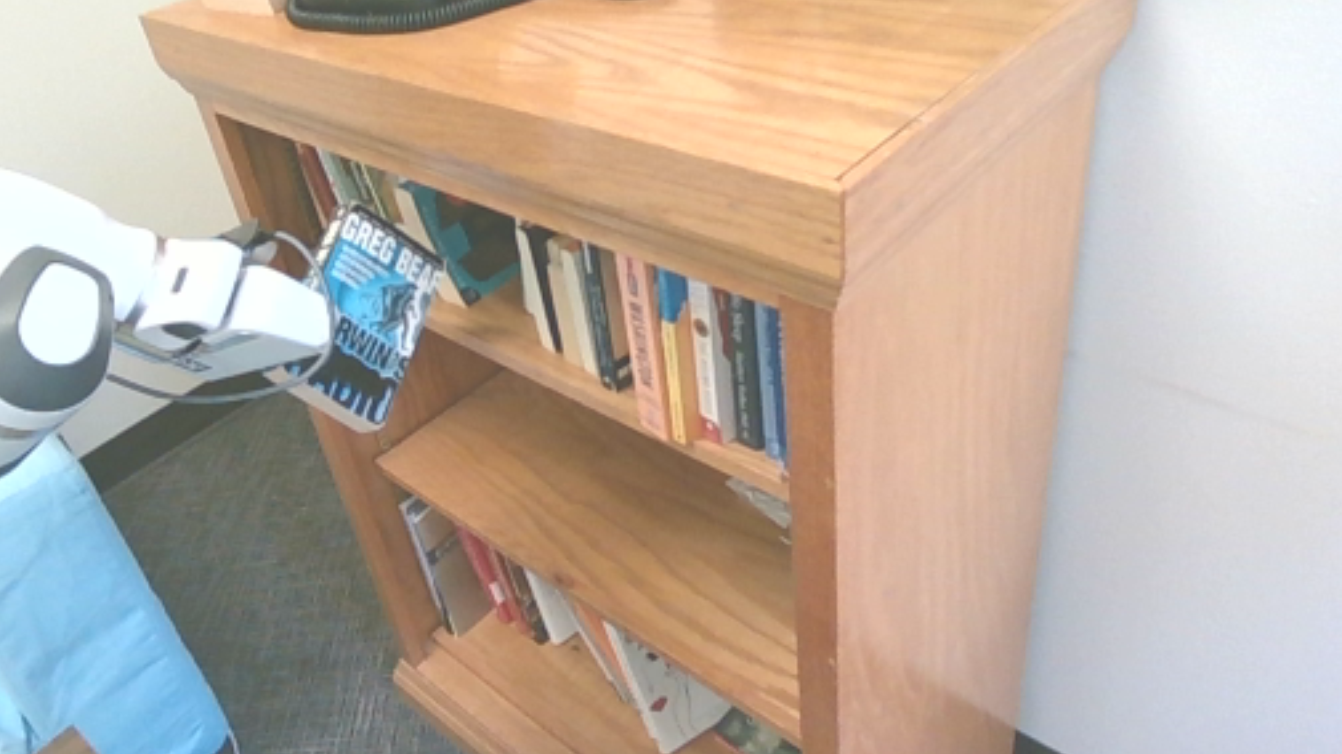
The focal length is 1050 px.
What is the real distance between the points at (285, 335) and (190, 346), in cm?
9.0
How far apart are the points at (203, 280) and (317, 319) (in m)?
0.083
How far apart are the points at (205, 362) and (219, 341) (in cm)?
5.7
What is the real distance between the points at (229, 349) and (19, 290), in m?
0.188
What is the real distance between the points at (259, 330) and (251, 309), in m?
0.016
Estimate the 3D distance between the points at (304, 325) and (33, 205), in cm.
19.0
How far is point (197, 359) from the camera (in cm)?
83.8
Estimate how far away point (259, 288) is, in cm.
73.6
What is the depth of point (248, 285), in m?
0.736
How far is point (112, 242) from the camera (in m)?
0.721
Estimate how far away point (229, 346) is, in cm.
79.2
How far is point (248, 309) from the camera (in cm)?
72.9
